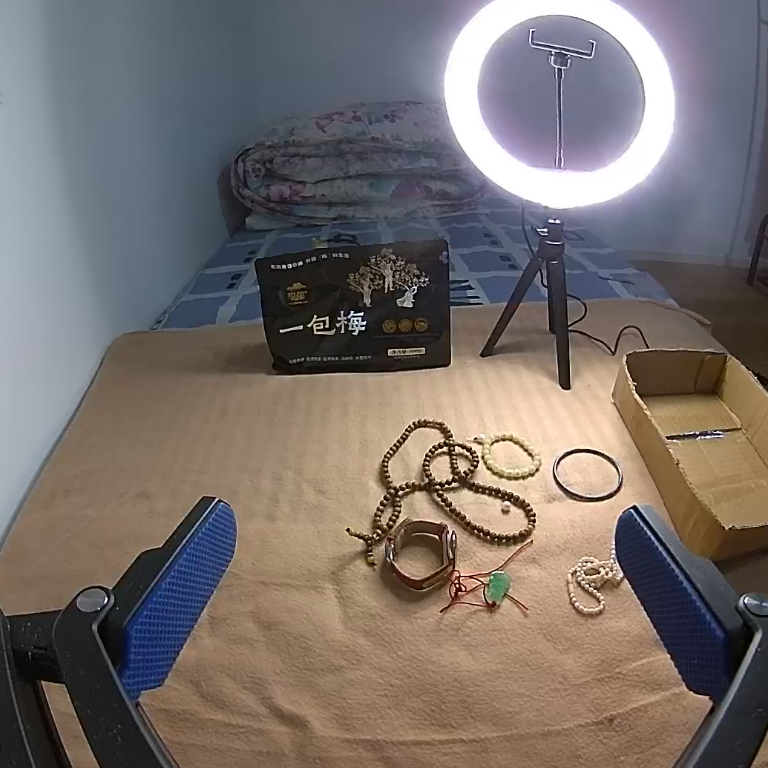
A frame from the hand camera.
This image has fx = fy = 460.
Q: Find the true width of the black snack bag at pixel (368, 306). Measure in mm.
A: 158 millimetres
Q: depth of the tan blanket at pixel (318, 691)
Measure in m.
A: 0.258 metres
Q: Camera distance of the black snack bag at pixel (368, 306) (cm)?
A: 56.4 centimetres
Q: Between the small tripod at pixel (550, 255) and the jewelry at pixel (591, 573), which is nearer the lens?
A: the jewelry
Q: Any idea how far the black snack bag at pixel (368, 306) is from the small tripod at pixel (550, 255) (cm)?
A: 23.3 centimetres
